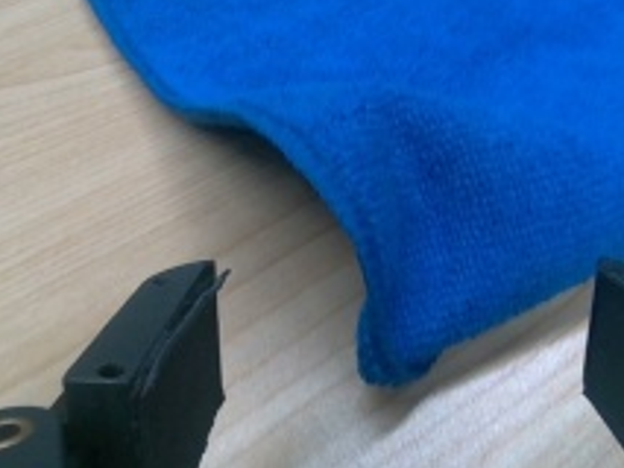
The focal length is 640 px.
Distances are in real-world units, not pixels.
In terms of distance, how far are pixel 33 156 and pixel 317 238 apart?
88mm

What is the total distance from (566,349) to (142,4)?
0.17 m

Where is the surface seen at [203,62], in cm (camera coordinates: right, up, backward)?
(-3.3, 5.2, -19.8)

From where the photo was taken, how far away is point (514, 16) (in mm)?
198

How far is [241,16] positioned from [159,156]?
6.1cm

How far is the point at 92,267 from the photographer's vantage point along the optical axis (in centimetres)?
15.9

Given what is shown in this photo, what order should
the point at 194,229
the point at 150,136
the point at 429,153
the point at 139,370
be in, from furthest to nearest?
the point at 150,136
the point at 194,229
the point at 429,153
the point at 139,370

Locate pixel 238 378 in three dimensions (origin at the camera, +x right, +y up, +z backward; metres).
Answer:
(-0.016, -0.032, -0.138)

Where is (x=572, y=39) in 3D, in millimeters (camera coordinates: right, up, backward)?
(78, 58, -189)

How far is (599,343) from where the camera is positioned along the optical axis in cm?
9.4

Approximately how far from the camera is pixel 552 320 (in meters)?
0.14

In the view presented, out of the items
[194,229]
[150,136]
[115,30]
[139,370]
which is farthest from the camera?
[115,30]

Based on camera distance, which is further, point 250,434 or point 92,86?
point 92,86

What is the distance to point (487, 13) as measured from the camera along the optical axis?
200 millimetres

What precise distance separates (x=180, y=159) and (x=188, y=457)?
10.9 cm

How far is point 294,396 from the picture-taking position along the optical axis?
5.31 inches

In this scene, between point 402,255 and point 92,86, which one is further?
point 92,86

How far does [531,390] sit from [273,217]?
75 mm

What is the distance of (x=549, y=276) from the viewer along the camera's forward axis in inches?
5.16

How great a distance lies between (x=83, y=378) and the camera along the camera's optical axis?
2.67 inches

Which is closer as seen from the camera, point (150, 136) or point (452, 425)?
point (452, 425)

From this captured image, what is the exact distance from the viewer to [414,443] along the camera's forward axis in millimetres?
126

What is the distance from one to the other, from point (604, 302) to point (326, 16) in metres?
0.14
